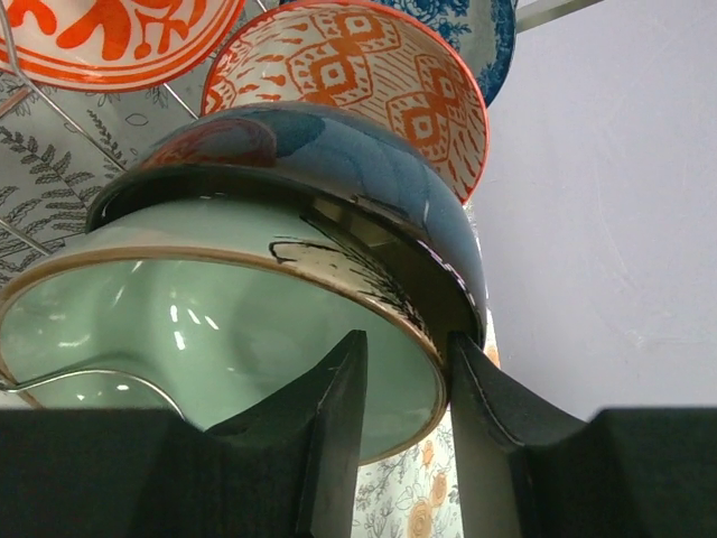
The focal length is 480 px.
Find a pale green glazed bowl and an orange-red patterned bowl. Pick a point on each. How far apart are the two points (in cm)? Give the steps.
Pale green glazed bowl: pixel (204, 297), depth ≈ 16.1 cm
Orange-red patterned bowl: pixel (345, 55), depth ≈ 21.7 cm
Difference in the image plane ≈ 11.3 cm
Depth difference = 21.7 - 16.1 = 5.6 cm
Straight-line distance = √(difference in the image plane² + depth difference²) = √(11.3² + 5.6²) = 12.6 cm
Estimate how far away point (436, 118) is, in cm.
22.8
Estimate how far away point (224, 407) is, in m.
0.175
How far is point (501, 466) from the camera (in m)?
0.061
